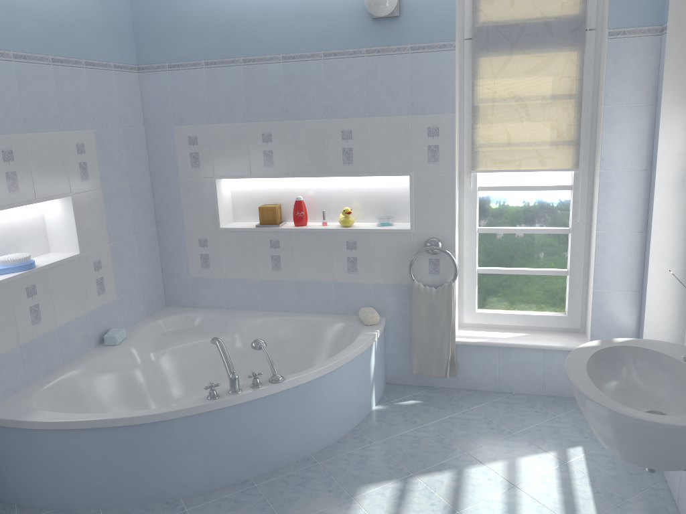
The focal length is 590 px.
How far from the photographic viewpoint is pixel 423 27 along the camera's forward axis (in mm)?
3246

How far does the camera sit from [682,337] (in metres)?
3.18

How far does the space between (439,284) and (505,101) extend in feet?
3.68

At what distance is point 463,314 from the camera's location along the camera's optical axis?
379 centimetres

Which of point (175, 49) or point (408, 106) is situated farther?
point (175, 49)

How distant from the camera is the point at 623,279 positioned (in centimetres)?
328

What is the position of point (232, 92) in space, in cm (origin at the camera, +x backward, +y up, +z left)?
(-362, 101, 68)

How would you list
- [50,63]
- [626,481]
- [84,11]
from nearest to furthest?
[626,481]
[50,63]
[84,11]

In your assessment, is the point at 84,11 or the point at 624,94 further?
the point at 84,11

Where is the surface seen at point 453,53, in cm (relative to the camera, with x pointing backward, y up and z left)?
(-323, 111, -60)

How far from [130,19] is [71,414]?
7.90 ft

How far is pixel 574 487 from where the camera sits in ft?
8.82

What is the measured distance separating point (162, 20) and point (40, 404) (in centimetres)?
232

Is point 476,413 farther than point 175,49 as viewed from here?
No

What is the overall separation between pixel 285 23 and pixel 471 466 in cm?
261

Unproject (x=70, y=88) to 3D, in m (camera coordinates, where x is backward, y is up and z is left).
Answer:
(-3.18, 0.90, 1.46)

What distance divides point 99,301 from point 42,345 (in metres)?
0.47

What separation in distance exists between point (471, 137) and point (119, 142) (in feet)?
6.92

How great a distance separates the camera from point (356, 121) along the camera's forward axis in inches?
136

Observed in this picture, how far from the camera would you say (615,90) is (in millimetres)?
3069

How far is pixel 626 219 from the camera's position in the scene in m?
3.20

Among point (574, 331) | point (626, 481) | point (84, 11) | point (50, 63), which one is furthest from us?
point (574, 331)

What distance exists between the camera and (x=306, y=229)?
3700mm
